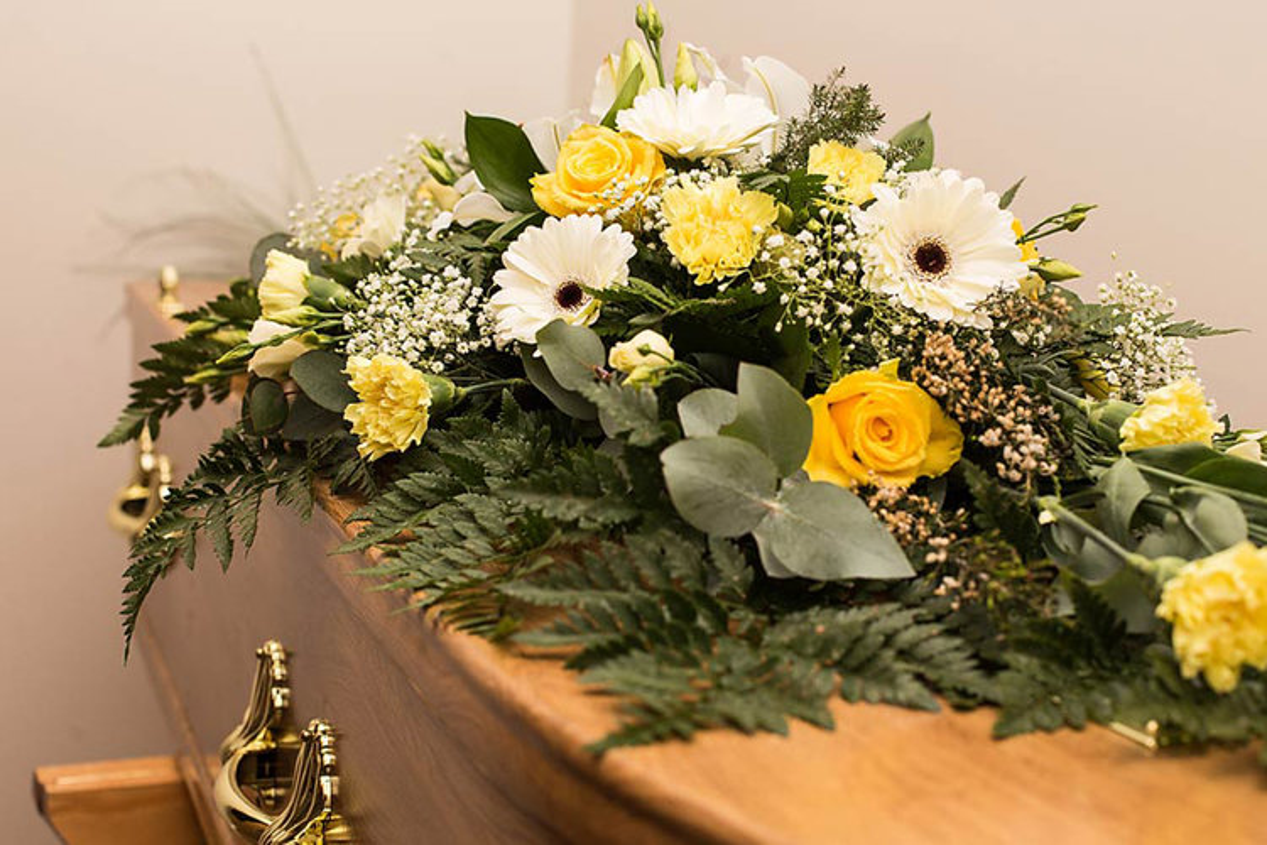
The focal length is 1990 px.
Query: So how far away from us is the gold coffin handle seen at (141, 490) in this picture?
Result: 1.82 m.
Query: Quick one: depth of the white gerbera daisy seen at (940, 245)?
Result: 1.11 m.
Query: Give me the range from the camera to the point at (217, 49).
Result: 2.04 m.
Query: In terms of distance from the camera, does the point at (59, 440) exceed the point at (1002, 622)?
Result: Yes.
